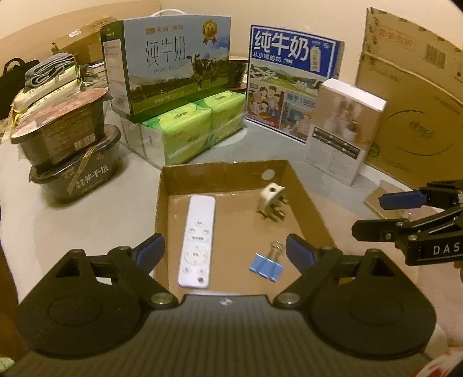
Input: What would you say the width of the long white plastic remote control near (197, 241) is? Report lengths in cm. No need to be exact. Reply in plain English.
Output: The width across the long white plastic remote control near (197, 241) works out to 4 centimetres.
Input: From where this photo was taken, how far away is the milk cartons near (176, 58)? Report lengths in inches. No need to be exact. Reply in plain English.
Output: Measured from the camera, the milk cartons near (176, 58) is 14 inches away.
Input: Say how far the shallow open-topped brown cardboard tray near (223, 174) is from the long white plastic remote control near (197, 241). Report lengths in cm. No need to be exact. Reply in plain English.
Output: The 3D distance between the shallow open-topped brown cardboard tray near (223, 174) and the long white plastic remote control near (197, 241) comes to 12 centimetres.
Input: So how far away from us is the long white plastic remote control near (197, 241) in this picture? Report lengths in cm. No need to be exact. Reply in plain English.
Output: In this image, the depth of the long white plastic remote control near (197, 241) is roughly 29 centimetres.
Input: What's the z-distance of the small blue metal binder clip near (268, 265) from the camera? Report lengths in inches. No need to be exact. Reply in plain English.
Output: The z-distance from the camera to the small blue metal binder clip near (268, 265) is 10 inches.
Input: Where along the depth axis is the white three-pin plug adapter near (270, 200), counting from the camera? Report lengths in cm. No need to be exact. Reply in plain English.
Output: Relative to the camera, the white three-pin plug adapter near (270, 200) sits at a depth of 32 centimetres.
